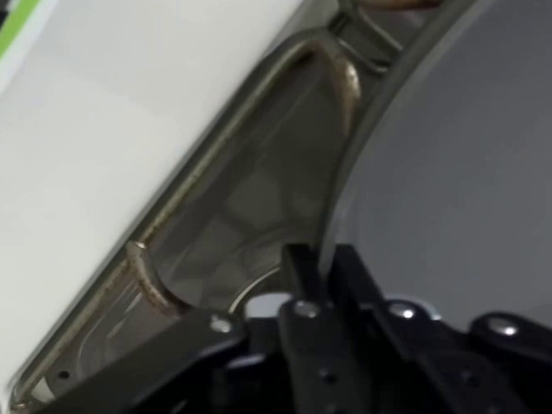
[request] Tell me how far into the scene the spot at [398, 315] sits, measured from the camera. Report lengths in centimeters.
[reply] 13.0
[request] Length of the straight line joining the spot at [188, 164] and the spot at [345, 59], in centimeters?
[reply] 7.0
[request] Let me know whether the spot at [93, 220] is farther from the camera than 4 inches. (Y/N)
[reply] Y
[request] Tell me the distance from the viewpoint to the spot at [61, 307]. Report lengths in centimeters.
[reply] 24.2
